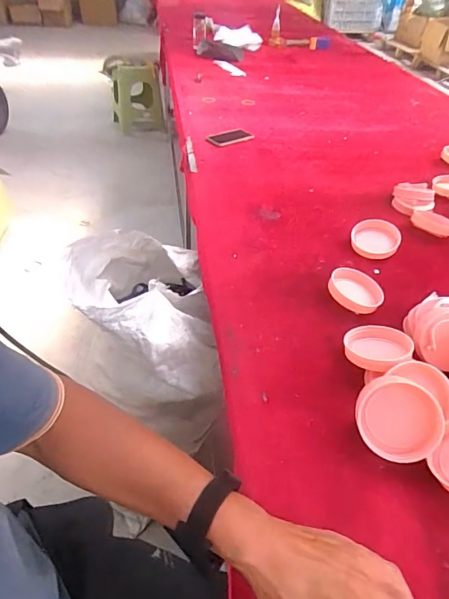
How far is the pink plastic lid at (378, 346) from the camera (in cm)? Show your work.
Endpoints: (343, 343), (413, 353)
Actual span ≈ 10.2 cm
Span in pixels = √((413 − 343)² + (353 − 343)²) = 71 px
Focal length ≈ 400 px
Distance = focal length × actual span / span in pixels = 400 × 10.2 / 71 = 57.5 cm
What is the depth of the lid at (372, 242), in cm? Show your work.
Endpoints: (350, 239), (401, 239)
Actual span ≈ 10.3 cm
Span in pixels = 401 − 350 = 51 px
Distance = focal length × actual span / span in pixels = 400 × 10.3 / 51 = 80.8 cm
